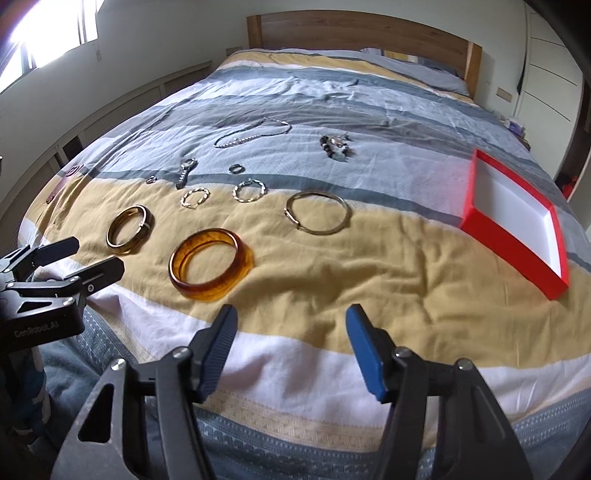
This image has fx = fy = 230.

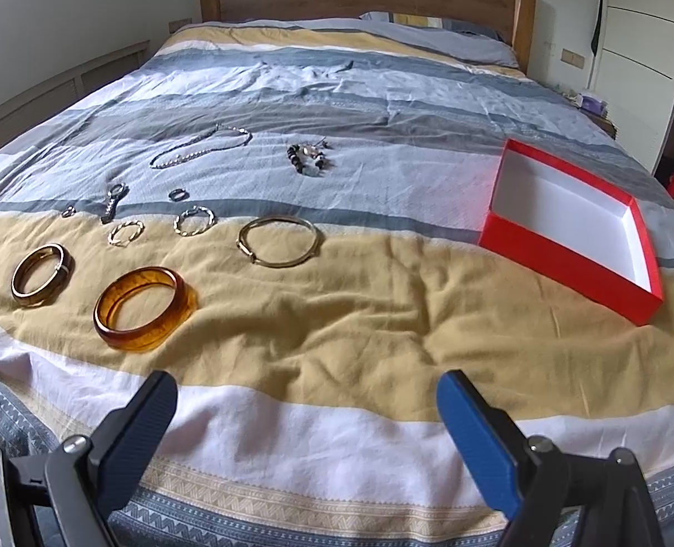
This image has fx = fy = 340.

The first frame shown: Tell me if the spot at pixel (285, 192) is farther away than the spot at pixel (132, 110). No
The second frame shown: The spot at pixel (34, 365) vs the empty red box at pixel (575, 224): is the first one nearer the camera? Yes
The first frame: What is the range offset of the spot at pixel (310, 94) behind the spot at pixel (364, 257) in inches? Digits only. 13.7
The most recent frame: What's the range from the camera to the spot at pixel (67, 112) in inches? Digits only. 25.8
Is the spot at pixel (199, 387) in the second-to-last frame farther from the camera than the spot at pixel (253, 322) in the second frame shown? No
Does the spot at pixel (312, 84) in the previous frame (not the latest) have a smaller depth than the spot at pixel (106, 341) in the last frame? No
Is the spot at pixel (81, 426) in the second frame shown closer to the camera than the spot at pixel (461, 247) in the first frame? Yes
